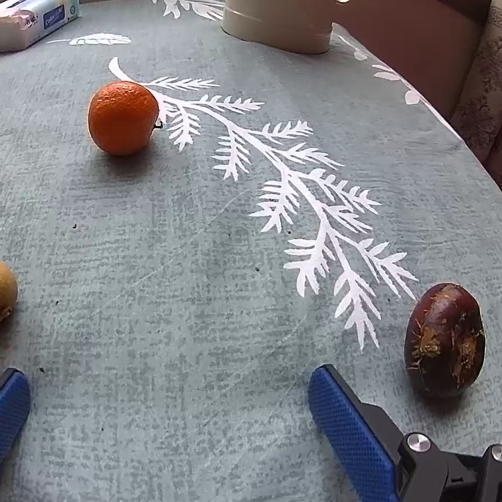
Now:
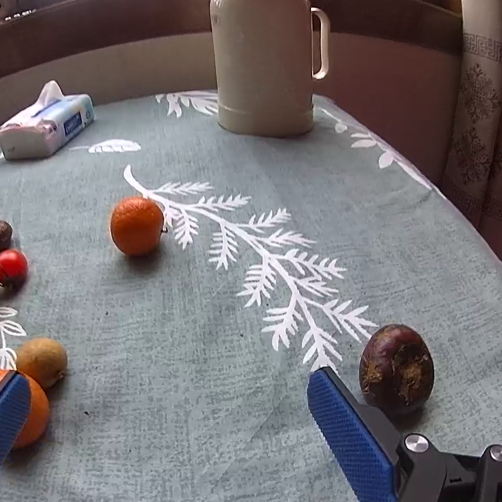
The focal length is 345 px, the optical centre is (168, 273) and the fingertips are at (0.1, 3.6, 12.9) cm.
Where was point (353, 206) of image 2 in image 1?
[380, 135]
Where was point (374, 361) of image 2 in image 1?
[432, 328]
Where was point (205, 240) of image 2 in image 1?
[209, 143]
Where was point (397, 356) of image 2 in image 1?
[457, 326]
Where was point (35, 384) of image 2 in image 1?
out of view
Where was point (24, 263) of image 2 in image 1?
out of view
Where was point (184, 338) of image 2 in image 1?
[180, 266]
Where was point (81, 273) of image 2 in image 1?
[45, 174]
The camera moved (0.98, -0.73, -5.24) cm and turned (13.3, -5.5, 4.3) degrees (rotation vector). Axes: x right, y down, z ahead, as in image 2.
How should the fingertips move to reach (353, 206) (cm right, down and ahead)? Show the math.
Same point in image 1: (380, 135)
Lens distortion: too large to triangulate
Estimated depth ≈ 24.7 cm
Right of the camera ≈ 15.0 cm
Down from the camera ≈ -5.5 cm
From the fingertips = (right, down, depth) − fingertips = (15.0, -5.5, 24.7) − (0.1, 3.6, 12.9) = (14.9, -9.1, 11.8) cm
Between the fingers? no
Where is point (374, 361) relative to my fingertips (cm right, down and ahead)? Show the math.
Same point in image 1: (432, 328)
Lens distortion: too large to triangulate
Estimated depth ≈ 12.8 cm
Right of the camera ≈ 9.1 cm
Down from the camera ≈ 3.8 cm
From the fingertips = (right, down, depth) − fingertips = (9.1, 3.8, 12.8) − (0.1, 3.6, 12.9) = (9.0, 0.2, -0.1) cm
Between the fingers? no
